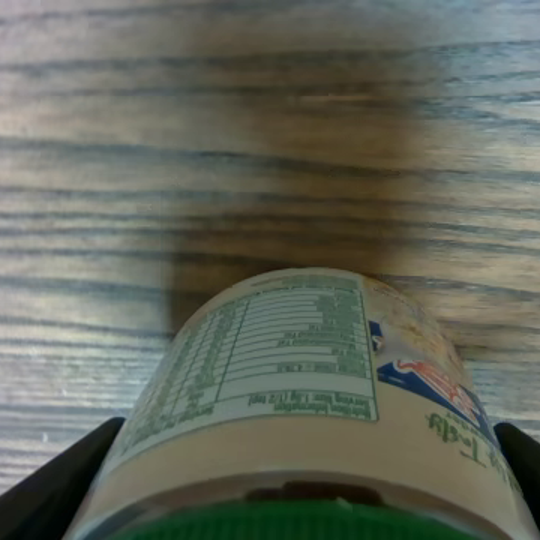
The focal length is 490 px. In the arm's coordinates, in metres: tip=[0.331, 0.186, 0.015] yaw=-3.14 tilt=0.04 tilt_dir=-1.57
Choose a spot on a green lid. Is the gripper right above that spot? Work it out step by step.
Green lid: at (293, 515)
Spot straight below the gripper: (324, 381)
Offset right in the picture: about -0.003 m
Offset up in the picture: about 0.024 m (as if seen from straight overhead; perspective puts the point's pixel below the landing spot)
Picture right, in the arm's axes = (cos(yaw), sin(yaw)) = (cos(-3.14), sin(-3.14)) = (-1.000, -0.002)
Picture up, in the arm's axes = (-sin(yaw), cos(yaw)) = (0.002, -1.000)
Move = offset right * picture right + offset up * picture up = -0.003 * (-1.000, -0.002) + 0.024 * (0.002, -1.000) = (0.003, -0.024) m
Goal = tip + move = (0.331, 0.186) + (0.003, -0.024) = (0.334, 0.162) m
Distance to move = sqrt(0.003^2 + (-0.024)^2) = 0.024 m
Lined up (within 0.02 m)? 0.024 >= 0.02, so no
